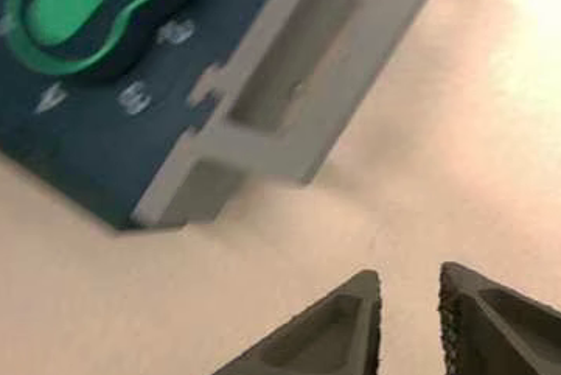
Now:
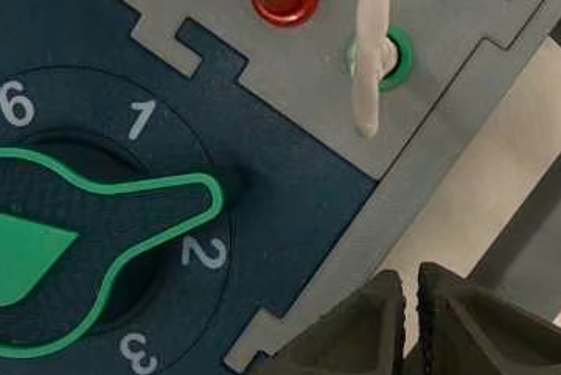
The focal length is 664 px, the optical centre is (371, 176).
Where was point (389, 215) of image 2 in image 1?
[283, 2]
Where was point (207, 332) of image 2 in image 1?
[178, 81]
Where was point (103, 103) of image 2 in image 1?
out of view
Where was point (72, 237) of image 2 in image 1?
out of view
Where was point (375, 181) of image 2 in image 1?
out of view
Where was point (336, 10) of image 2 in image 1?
out of view
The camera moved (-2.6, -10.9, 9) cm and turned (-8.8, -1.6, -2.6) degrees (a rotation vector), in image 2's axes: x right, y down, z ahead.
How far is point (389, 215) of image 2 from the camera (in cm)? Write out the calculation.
Match in image 1: (283, 2)
Lens distortion: small
With the camera's turn undone = (283, 2) rotated by (8.8, 1.6, 2.6) degrees = (308, -115)
Parallax in y = -115 - 215 = -330 px
Pixels from centre = -115 - 176 = -291 px
Depth = (focal length * move down - pixels from centre * move ahead) / parallax = (664 * (-10.9) - (-291) * 9) / (-330) = (-7237.6 - (-2619)) / (-330) = -4618.6 / (-330) = 14.0 cm
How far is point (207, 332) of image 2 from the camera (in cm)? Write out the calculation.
Match in image 1: (178, 81)
Lens distortion: small
With the camera's turn undone = (178, 81) rotated by (8.8, 1.6, 2.6) degrees = (198, -34)
Parallax in y = -34 - 332 = -366 px
Pixels from centre = -34 - 176 = -210 px
Depth = (focal length * move down - pixels from centre * move ahead) / parallax = (664 * (-10.9) - (-210) * 9) / (-366) = (-7237.6 - (-1890)) / (-366) = -5347.6 / (-366) = 14.6 cm
